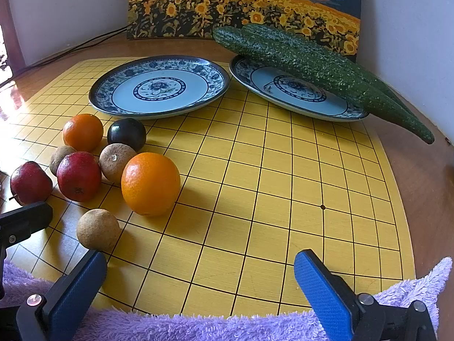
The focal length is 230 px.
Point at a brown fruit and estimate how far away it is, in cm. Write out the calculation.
Location: (116, 155)
Edge pixels: (105, 177), (123, 144)
Size in pixels = sqrt((123 - 105)**2 + (177 - 144)**2) = 38 px
Physical size ~ 2.3 cm
Distance from the camera = focal length * physical size / size in pixels = 230 * 2.3 / 38 = 13.9 cm
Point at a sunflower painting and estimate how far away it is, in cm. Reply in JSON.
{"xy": [189, 0], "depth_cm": 33.6}
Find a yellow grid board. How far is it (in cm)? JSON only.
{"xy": [274, 183], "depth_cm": 14.8}
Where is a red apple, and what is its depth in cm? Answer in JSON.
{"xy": [77, 173], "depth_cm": 11.8}
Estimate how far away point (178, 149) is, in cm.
16.8
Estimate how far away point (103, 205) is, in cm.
13.6
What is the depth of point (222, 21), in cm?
35.2
